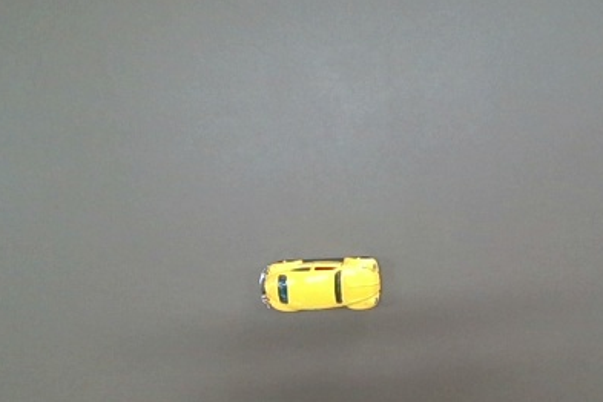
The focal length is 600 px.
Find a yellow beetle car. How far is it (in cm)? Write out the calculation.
Position in the image: (344, 281)
Opposite edges: (260, 285), (379, 282)
Apparent size = sqrt((379 - 260)^2 + (285 - 282)^2) = 119 px
Physical size: about 10.9 cm
Depth = focal length * physical size / apparent size = 600 * 10.9 / 119 = 55.0 cm
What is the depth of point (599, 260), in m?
0.553
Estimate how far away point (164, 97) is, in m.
0.539
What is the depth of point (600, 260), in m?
0.553
